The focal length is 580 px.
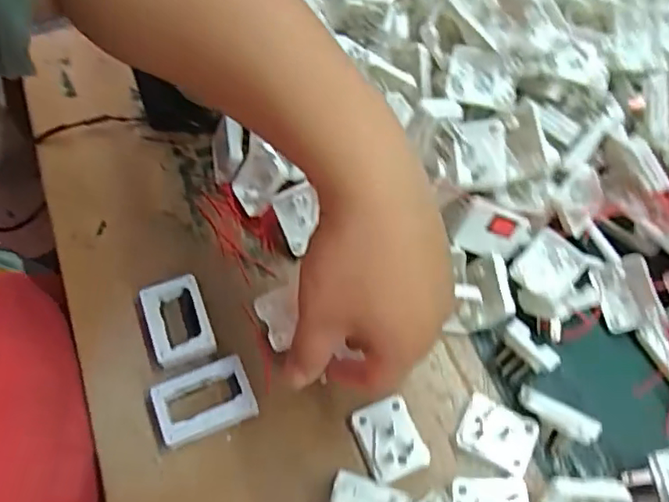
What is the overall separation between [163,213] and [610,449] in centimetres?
36.8

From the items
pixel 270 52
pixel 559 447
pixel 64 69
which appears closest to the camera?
pixel 270 52

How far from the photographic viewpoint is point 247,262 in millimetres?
439

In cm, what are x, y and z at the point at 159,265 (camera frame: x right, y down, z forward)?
(-13.2, 1.1, 43.4)

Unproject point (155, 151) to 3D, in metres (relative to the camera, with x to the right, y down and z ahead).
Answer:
(-0.151, -0.084, 0.487)

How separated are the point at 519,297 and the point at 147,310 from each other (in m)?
0.27

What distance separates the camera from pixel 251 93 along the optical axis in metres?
0.28

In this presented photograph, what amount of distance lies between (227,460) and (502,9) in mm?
353

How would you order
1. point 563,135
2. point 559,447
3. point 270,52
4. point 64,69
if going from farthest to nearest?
point 64,69, point 563,135, point 559,447, point 270,52

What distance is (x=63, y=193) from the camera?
1.515 ft

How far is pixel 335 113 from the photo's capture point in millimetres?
251

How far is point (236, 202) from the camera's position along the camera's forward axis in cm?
46.0

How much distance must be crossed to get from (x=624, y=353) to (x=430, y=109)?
22.5 centimetres

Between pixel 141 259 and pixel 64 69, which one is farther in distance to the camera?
pixel 64 69

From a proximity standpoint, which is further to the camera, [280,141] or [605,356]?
[605,356]

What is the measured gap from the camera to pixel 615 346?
1.383 feet

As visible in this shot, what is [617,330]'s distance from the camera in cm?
42.2

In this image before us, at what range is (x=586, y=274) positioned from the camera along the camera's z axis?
0.42 metres

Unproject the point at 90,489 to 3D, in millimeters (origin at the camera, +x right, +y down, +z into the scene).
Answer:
(-152, 148, 359)

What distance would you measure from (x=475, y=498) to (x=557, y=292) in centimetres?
15.0

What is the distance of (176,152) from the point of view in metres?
0.49

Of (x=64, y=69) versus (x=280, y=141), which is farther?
(x=64, y=69)

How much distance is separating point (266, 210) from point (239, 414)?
15.5 centimetres
